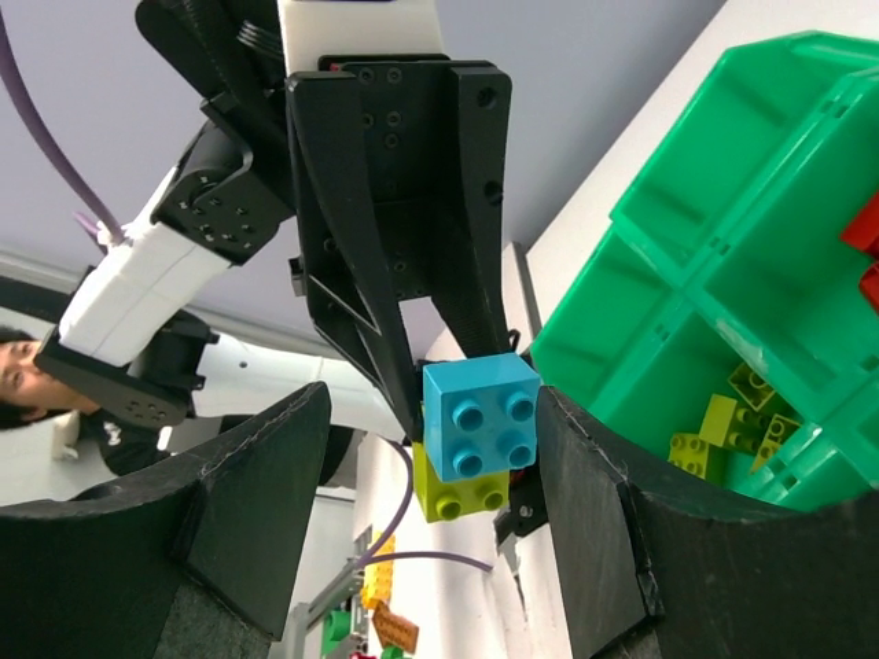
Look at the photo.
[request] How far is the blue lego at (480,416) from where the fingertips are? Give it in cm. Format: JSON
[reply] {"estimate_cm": 1.8}
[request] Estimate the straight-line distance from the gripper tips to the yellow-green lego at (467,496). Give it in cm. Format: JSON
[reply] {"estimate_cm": 5.9}
